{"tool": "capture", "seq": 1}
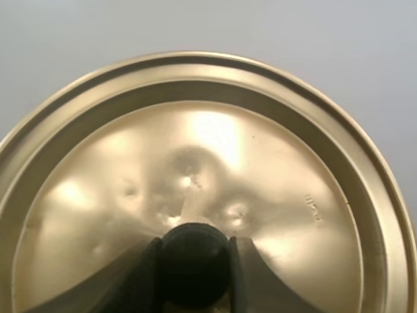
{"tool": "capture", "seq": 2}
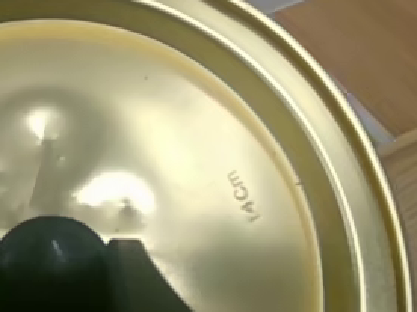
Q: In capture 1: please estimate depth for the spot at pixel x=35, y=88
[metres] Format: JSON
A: {"answer_m": 0.41}
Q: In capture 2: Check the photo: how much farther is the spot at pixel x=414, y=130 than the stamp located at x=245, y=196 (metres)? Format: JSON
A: {"answer_m": 0.24}
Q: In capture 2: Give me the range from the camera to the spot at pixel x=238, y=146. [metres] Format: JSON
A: {"answer_m": 0.15}
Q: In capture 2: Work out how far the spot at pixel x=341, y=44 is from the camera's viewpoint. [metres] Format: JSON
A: {"answer_m": 0.46}
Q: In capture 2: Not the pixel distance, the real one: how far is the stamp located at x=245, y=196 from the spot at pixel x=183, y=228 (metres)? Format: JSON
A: {"answer_m": 0.02}
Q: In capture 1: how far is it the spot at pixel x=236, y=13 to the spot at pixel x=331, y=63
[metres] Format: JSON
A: {"answer_m": 0.12}
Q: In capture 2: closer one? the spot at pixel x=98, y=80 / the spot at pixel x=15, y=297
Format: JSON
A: {"answer": "spot at pixel x=15, y=297"}
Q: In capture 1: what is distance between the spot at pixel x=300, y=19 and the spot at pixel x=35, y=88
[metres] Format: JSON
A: {"answer_m": 0.31}
